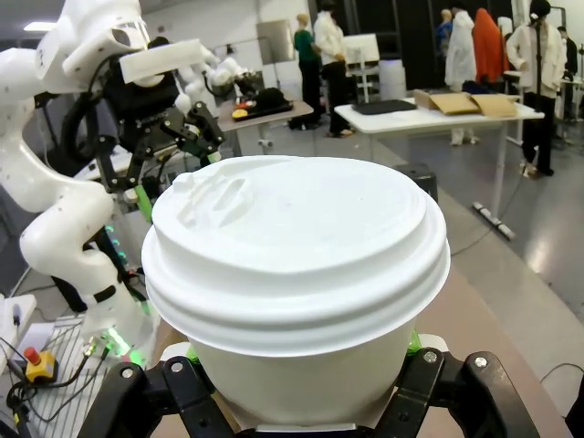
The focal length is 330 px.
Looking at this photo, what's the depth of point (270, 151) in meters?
2.05 metres
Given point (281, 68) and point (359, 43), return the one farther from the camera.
Point (281, 68)
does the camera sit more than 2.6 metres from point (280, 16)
Yep
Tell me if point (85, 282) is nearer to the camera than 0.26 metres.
Nope
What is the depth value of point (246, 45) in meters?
5.53 metres
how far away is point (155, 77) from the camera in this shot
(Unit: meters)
0.28 metres
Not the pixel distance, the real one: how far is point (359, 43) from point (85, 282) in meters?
5.05 metres
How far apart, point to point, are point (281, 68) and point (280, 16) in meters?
1.03 metres
